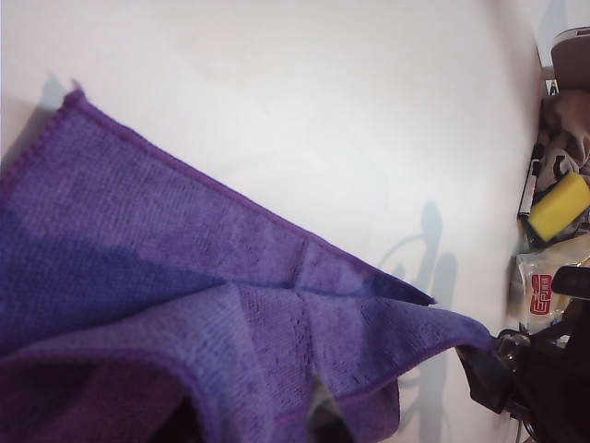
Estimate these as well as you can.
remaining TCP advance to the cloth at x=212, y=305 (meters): 0.064
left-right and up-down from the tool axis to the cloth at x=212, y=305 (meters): 0.027 left, then 0.029 down
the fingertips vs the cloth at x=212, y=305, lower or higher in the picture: lower
